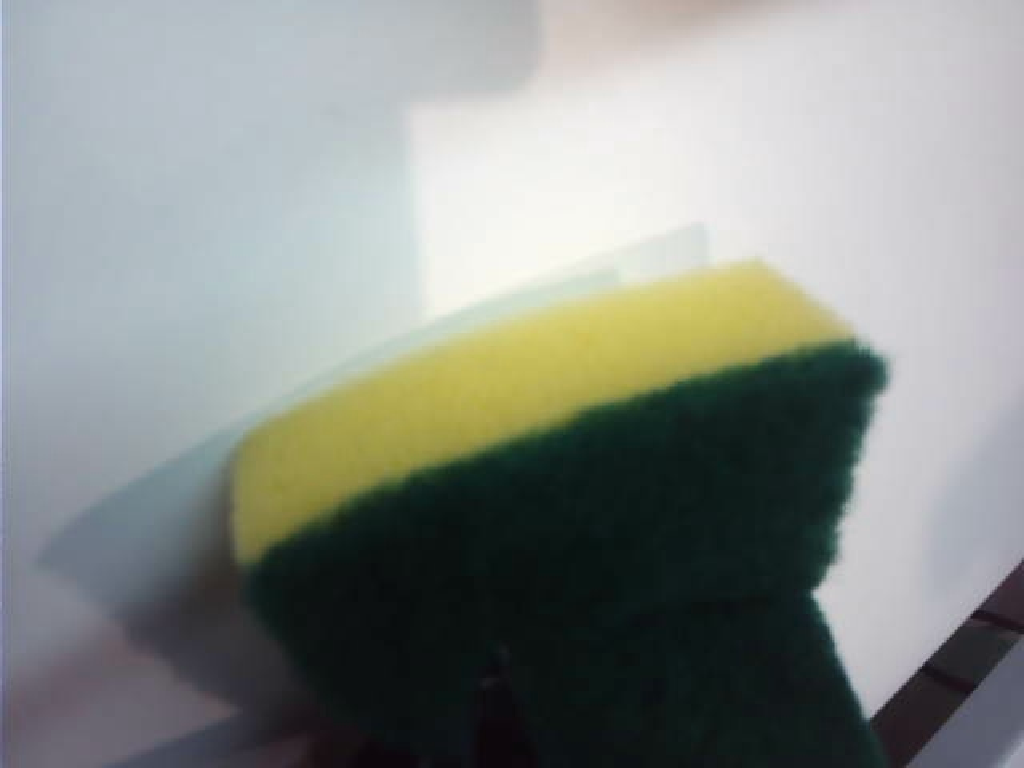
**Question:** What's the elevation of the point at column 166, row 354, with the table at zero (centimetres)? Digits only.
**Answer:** 0.0

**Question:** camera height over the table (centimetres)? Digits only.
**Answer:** 7.4

